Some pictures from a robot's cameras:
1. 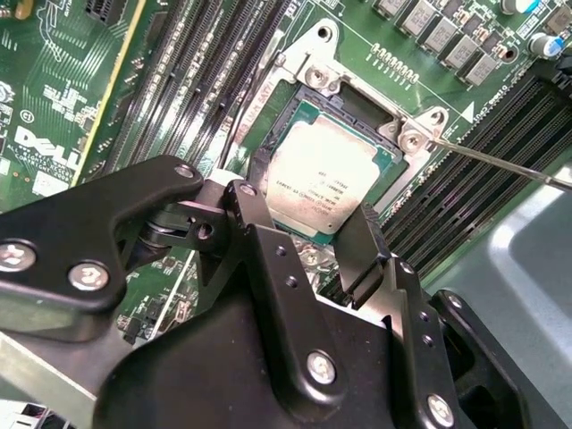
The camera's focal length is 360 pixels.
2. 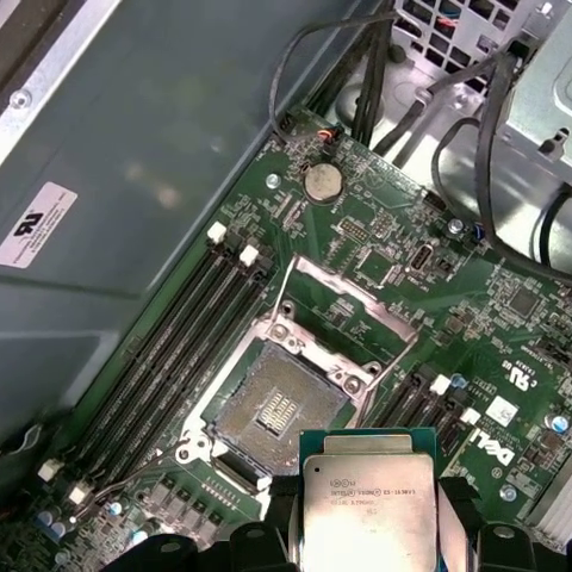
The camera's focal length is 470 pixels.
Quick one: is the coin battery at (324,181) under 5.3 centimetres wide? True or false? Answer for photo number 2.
true
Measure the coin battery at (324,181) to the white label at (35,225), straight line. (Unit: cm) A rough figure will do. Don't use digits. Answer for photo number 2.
fourteen centimetres
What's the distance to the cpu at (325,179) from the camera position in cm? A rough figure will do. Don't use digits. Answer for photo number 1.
fifteen centimetres
